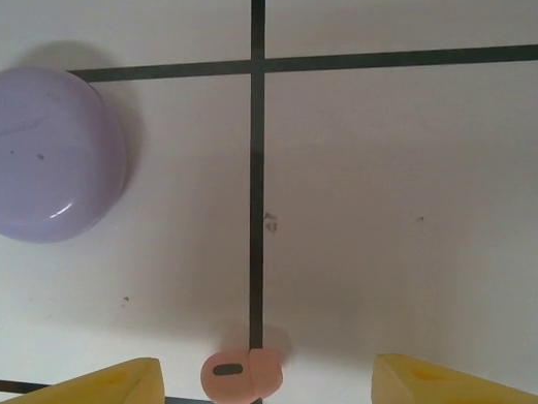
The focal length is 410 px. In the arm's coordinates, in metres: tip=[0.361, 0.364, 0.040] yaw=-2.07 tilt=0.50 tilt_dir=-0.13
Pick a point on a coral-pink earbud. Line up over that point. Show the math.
Coral-pink earbud: at (235, 377)
Where the gripper would land: (282, 345)
Offset right in the image ≈ -0.012 m
Offset up in the image ≈ -0.005 m
Image right, in the arm's axes = (cos(yaw), sin(yaw)) = (cos(-2.07), sin(-2.07)) = (-0.479, -0.878)
Image up, in the arm's axes = (-sin(yaw), cos(yaw)) = (0.878, -0.479)
Move = offset right × image right + offset up × image up = -0.012 × (-0.479, -0.878) + (-0.005) × (0.878, -0.479) = (0.001, 0.013) m
New position = tip + move = (0.361, 0.364) + (0.001, 0.013) = (0.362, 0.377) m
Distance to move = √(0.001² + 0.013²) = 0.013 m
Lined up to begin with (within 0.02 m)? 0.013 < 0.02, so yes
